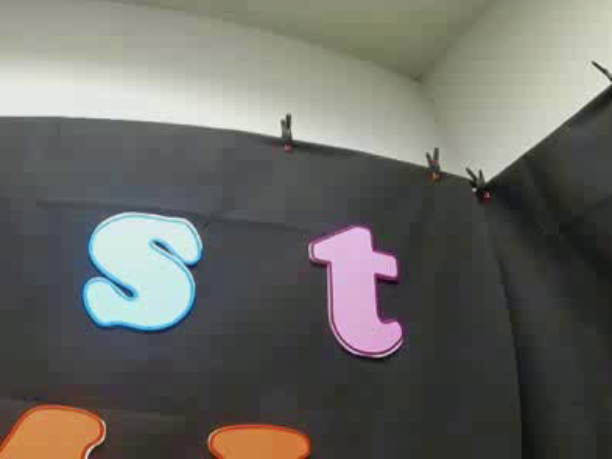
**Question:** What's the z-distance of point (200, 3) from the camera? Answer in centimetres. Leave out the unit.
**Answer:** 201.9

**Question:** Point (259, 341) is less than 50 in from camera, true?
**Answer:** Yes

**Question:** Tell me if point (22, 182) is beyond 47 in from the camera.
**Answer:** No

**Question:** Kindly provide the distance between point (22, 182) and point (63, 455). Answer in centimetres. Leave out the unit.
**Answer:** 55.2

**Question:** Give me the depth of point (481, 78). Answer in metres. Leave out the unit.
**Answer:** 2.027

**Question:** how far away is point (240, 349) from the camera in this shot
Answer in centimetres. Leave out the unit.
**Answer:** 72.7

